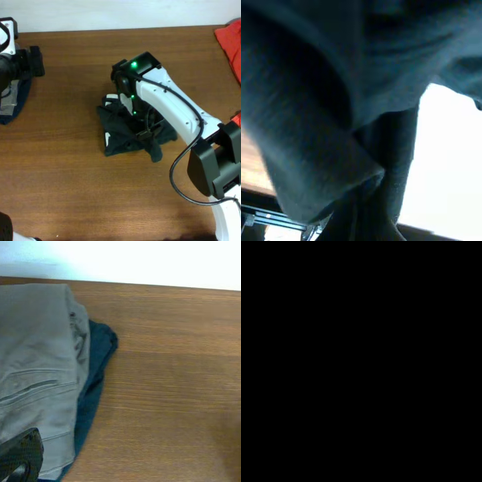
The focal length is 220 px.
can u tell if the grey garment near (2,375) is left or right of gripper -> left
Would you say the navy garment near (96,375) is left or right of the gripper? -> left
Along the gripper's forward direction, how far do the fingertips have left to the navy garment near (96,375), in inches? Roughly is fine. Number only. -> 9
